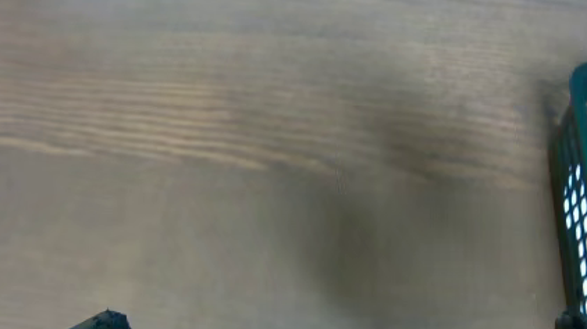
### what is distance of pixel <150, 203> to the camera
approximately 38.2 cm

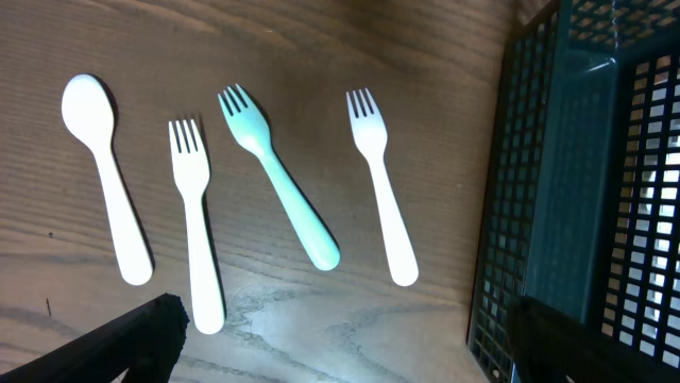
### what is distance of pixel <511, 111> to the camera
approximately 25.7 cm

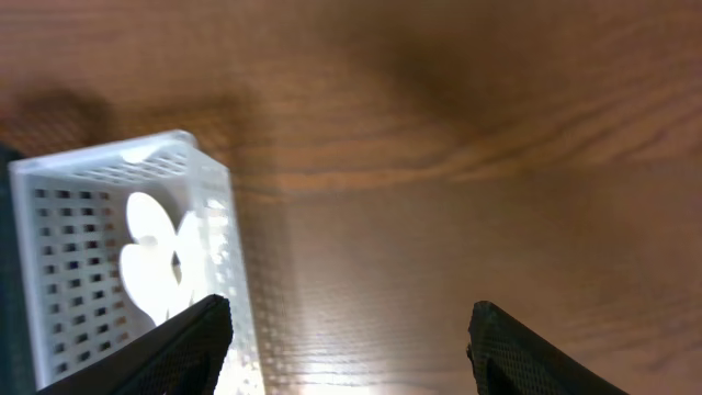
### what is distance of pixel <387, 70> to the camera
approximately 31.6 cm

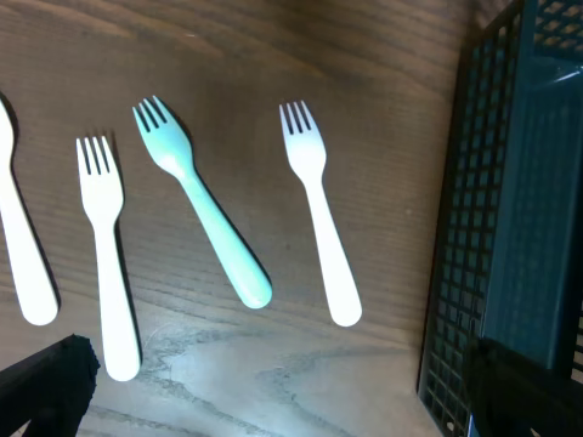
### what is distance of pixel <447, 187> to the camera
approximately 28.0 cm

